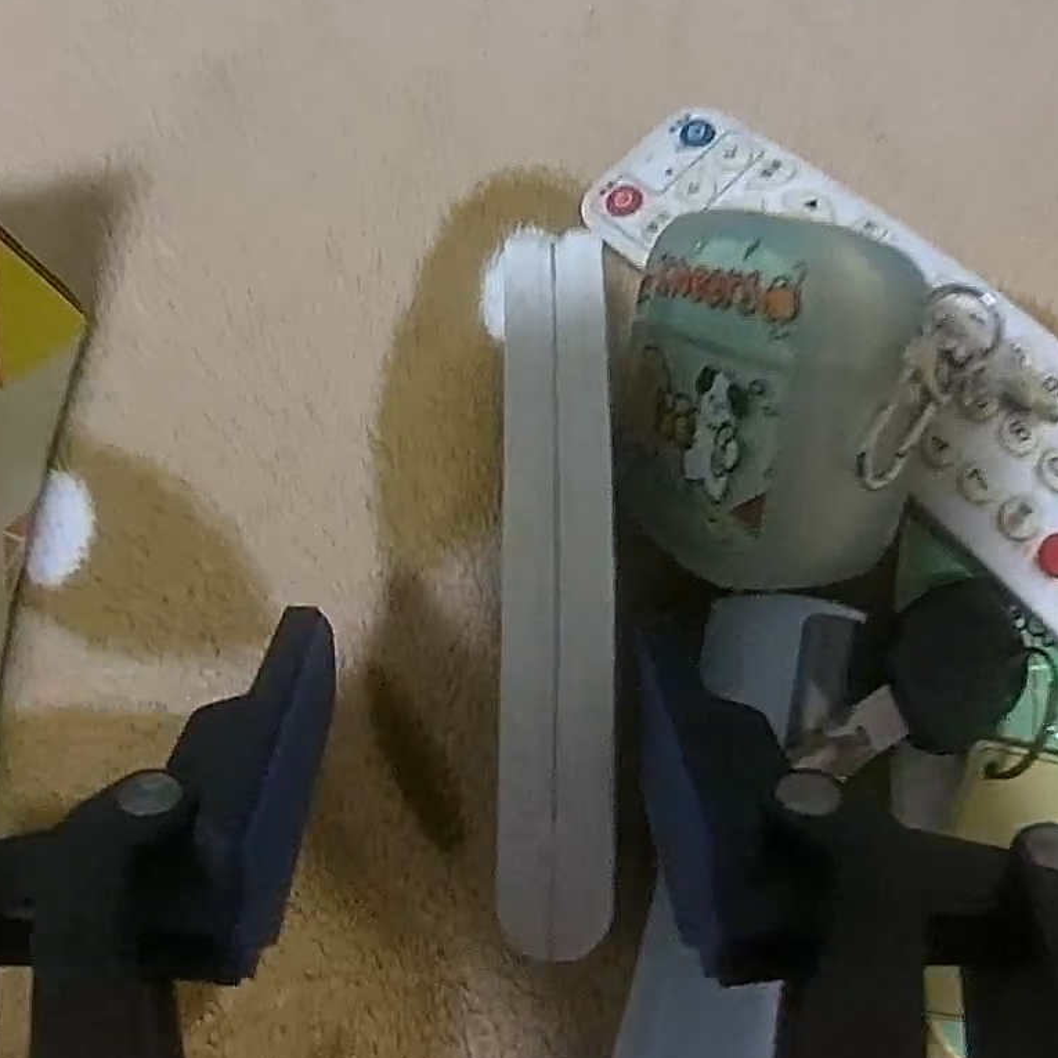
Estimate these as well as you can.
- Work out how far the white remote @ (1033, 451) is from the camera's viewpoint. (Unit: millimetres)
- about 122 millimetres
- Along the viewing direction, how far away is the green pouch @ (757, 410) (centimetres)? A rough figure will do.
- about 11 centimetres
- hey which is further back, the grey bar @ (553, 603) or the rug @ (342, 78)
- the rug
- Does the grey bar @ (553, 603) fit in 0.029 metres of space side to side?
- yep
